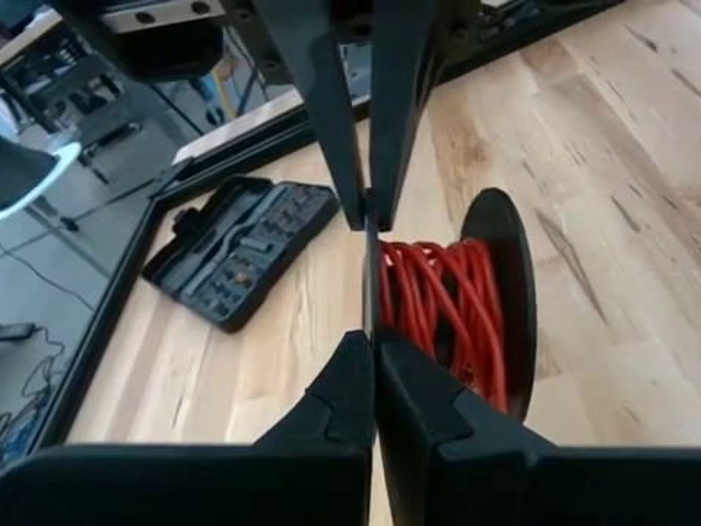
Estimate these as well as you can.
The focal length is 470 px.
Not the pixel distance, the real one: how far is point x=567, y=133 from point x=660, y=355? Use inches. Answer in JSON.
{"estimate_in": 7.7}
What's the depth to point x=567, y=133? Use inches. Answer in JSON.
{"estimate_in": 14.3}
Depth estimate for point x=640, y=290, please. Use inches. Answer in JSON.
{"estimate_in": 10.1}
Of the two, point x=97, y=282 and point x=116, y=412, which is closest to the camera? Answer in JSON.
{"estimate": "point x=116, y=412"}
